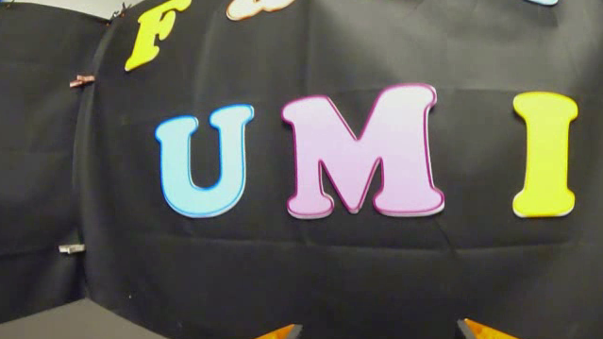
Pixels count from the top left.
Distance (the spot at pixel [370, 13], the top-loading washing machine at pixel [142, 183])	no top-loading washing machine in view
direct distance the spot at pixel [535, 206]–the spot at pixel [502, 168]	12.2 cm
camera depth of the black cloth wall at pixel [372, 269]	62.3 cm
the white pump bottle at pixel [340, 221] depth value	not in view
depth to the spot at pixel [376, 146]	63.3 cm
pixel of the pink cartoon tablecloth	not in frame
